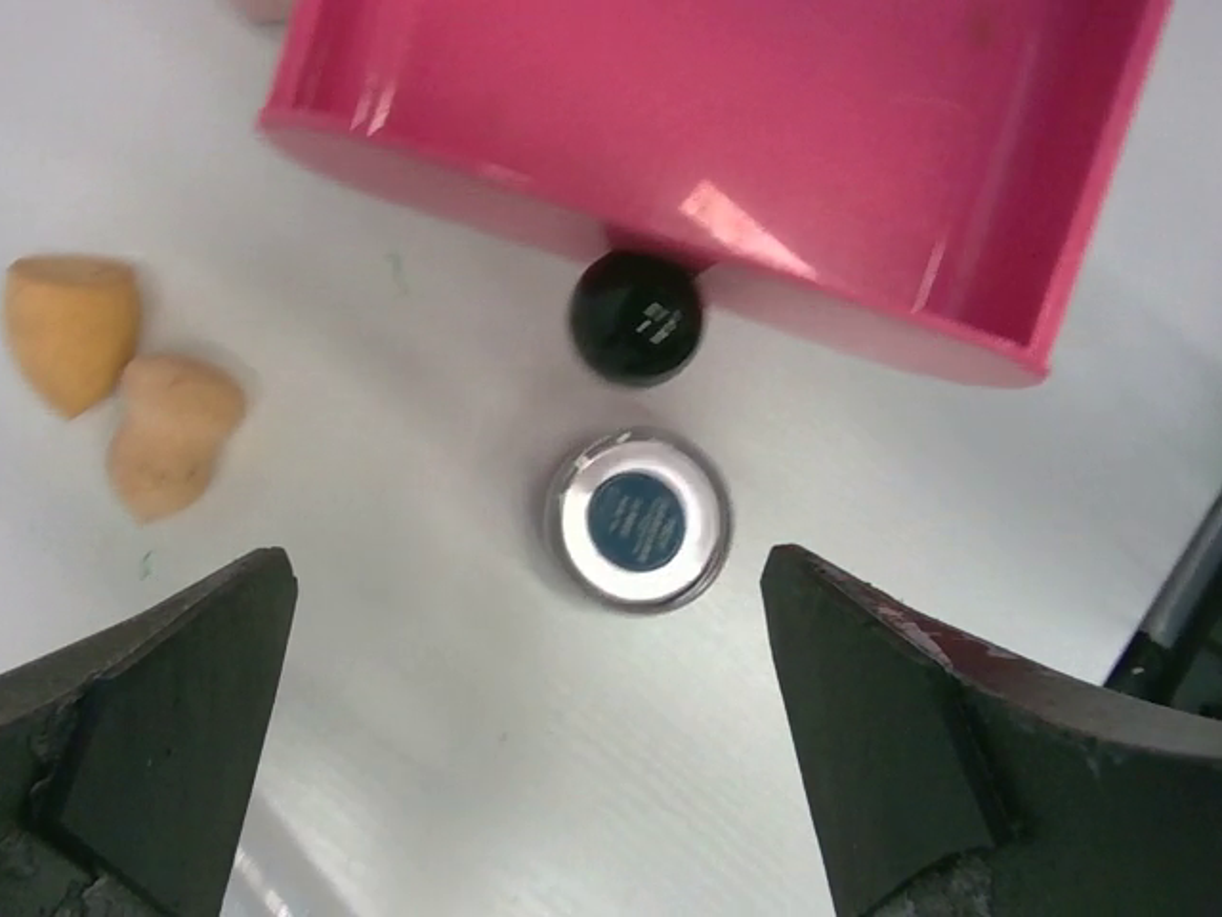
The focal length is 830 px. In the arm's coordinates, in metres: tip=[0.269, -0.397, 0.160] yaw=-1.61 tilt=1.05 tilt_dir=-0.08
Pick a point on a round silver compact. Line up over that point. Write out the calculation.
Round silver compact: at (640, 511)
Where the gripper would land: (502, 583)
Offset right in the picture: about 0.045 m
Offset up in the picture: about 0.023 m
Picture right, in the arm's axes = (cos(yaw), sin(yaw)) = (cos(-1.61), sin(-1.61)) = (-0.039, -0.999)
Picture up, in the arm's axes = (-sin(yaw), cos(yaw)) = (0.999, -0.039)
Move = offset right * picture right + offset up * picture up = 0.045 * (-0.039, -0.999) + 0.023 * (0.999, -0.039) = (0.021, -0.046) m
Target = tip + move = (0.269, -0.397) + (0.021, -0.046) = (0.290, -0.443) m
Distance to move = sqrt(0.021^2 + (-0.046)^2) = 0.051 m
Lined up before moving (within 0.02 m)? 0.051 >= 0.02, so no
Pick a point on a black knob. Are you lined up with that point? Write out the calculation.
Black knob: at (634, 304)
Where the gripper would land: (502, 583)
Offset right in the picture: about 0.024 m
Offset up in the picture: about 0.055 m
Picture right, in the arm's axes = (cos(yaw), sin(yaw)) = (cos(-1.61), sin(-1.61)) = (-0.039, -0.999)
Picture up, in the arm's axes = (-sin(yaw), cos(yaw)) = (0.999, -0.039)
Move = offset right * picture right + offset up * picture up = 0.024 * (-0.039, -0.999) + 0.055 * (0.999, -0.039) = (0.054, -0.026) m
Target = tip + move = (0.269, -0.397) + (0.054, -0.026) = (0.323, -0.423) m
Distance to move = sqrt(0.054^2 + (-0.026)^2) = 0.060 m
Lined up (within 0.02 m)? 0.060 >= 0.02, so no
